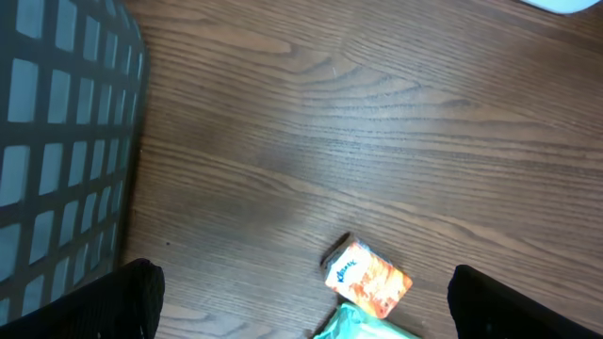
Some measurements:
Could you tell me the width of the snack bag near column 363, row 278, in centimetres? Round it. 5
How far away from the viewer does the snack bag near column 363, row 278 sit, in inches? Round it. 12
